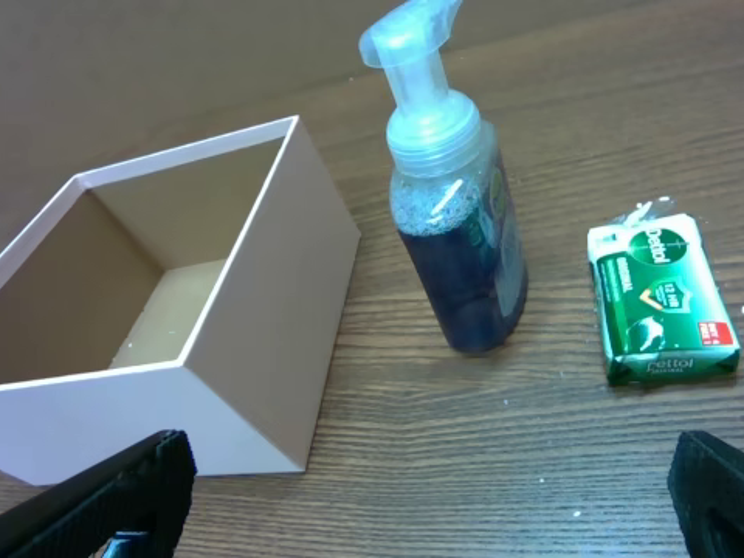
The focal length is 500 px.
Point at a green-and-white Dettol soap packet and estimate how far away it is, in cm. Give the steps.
Location: (668, 334)
Endpoints: (600, 310), (716, 292)
Apparent span = sqrt((716 - 600)**2 + (310 - 292)**2) = 117 px
Physical span ~ 5.2 cm
Depth = focal length * physical span / apparent span = 500 * 5.2 / 117 = 22.2 cm
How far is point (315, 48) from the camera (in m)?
0.61
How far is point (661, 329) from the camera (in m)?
0.23
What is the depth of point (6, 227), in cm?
61.3
